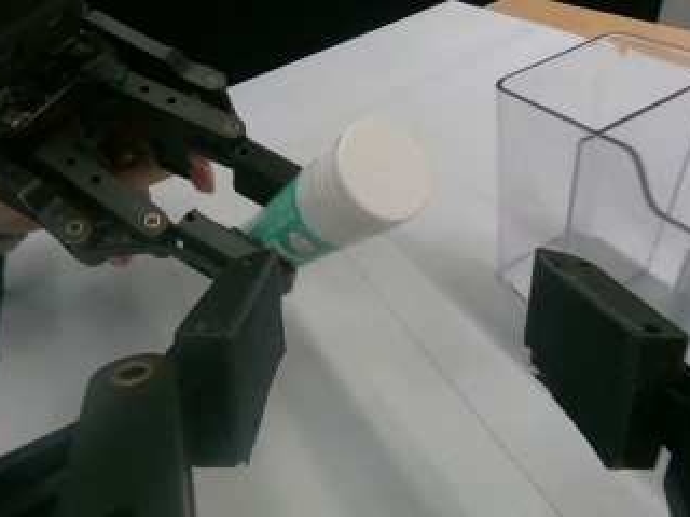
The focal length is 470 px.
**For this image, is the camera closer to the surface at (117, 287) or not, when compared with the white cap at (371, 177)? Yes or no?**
No.

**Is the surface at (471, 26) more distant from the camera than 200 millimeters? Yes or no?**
Yes.

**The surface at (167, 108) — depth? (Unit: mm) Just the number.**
165

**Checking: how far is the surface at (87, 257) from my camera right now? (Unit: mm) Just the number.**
152

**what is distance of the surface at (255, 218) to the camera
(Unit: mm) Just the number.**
158

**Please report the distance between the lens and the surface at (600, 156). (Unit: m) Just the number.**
0.13

